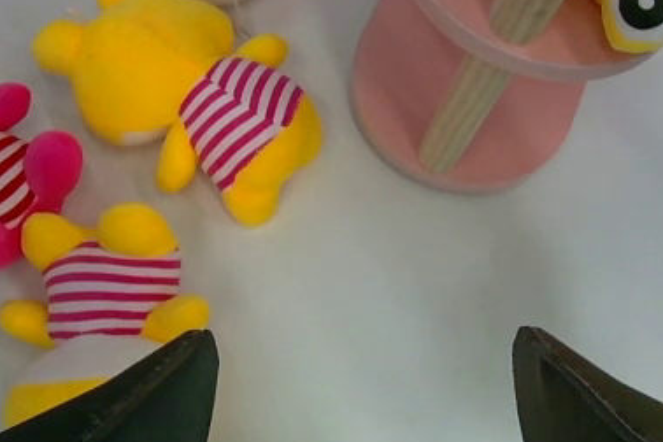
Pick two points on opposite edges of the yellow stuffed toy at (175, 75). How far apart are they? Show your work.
Physical span: about 16.8 cm
Endpoints: (101, 12), (292, 174)
Apparent span = sqrt((292 - 101)^2 + (174 - 12)^2) = 250 px
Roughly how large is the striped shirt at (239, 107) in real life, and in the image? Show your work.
Physical span: about 7.6 cm
Endpoints: (197, 151), (275, 71)
Apparent span = sqrt((275 - 197)^2 + (151 - 71)^2) = 112 px
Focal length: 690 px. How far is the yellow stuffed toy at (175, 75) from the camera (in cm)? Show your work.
Distance from the camera = focal length * physical span / apparent span = 690 * 16.8 / 250 = 46.4 cm
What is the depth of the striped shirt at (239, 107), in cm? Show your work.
Distance from the camera = focal length * physical span / apparent span = 690 * 7.6 / 112 = 46.8 cm
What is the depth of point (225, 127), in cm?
44.6
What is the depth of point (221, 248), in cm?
49.9
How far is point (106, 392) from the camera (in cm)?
10.6
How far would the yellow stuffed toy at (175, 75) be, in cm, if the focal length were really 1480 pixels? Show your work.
Distance from the camera = focal length * physical span / apparent span = 1480 * 16.8 / 250 = 99.5 cm
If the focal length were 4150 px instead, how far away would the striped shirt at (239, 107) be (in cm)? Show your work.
Distance from the camera = focal length * physical span / apparent span = 4150 * 7.6 / 112 = 281.6 cm
